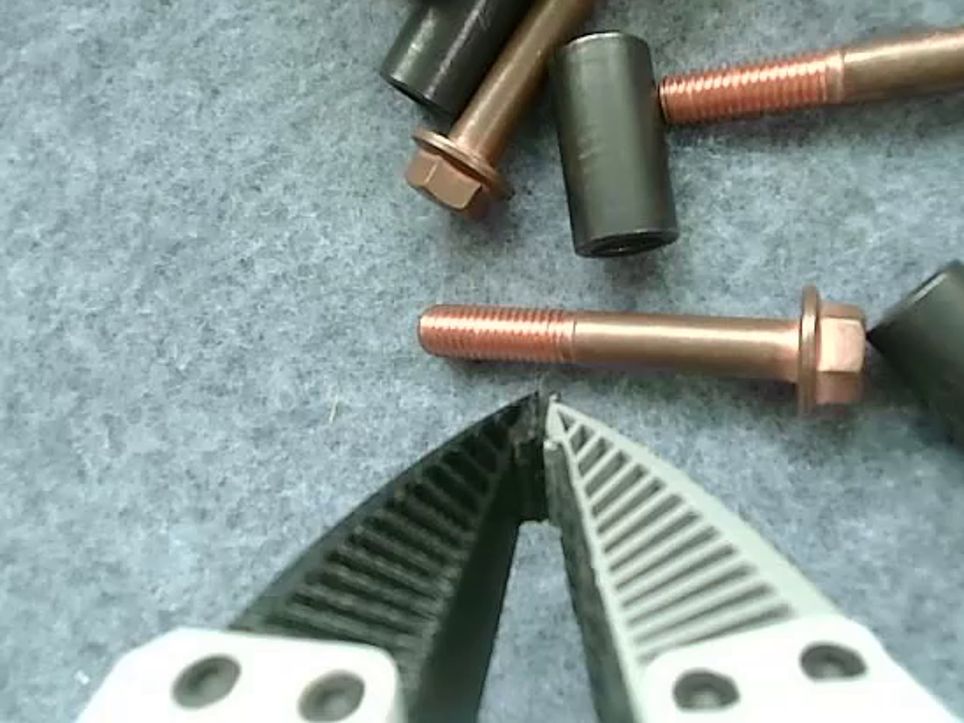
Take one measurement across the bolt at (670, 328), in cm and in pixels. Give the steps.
Actual size ≈ 6.2 cm
Opposite edges: (498, 306), (864, 354)
Apparent size = √((864 - 498)² + (354 - 306)²) = 369 px
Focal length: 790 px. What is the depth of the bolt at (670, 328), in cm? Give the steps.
Depth = focal length × actual size / apparent size = 790 × 6.2 / 369 = 13.3 cm
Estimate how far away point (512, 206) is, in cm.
14.9
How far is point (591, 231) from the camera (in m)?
0.129
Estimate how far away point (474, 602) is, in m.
0.094
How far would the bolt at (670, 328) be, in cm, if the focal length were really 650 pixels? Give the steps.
Depth = focal length × actual size / apparent size = 650 × 6.2 / 369 = 10.9 cm
